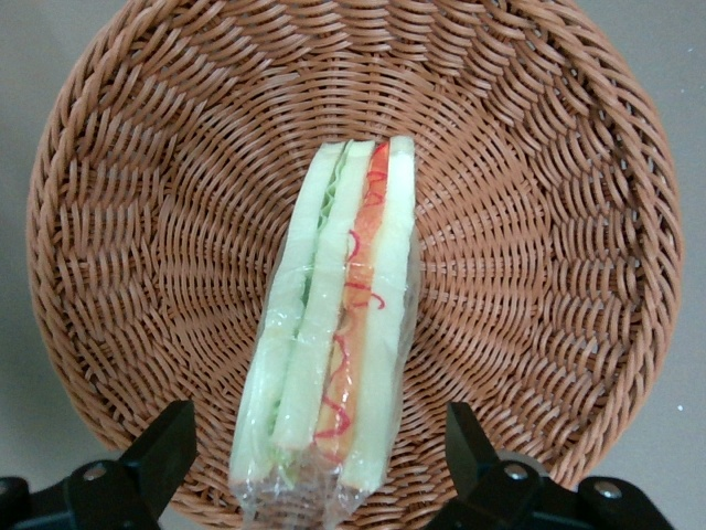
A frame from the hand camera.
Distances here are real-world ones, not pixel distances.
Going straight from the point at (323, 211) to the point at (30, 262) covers 5.7 inches.
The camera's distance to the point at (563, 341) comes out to 8.6 inches.
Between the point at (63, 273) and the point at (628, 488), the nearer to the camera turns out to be the point at (628, 488).
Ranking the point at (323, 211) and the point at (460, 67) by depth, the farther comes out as the point at (460, 67).
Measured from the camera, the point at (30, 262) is 7.9 inches away.
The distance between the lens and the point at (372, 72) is 8.4 inches.
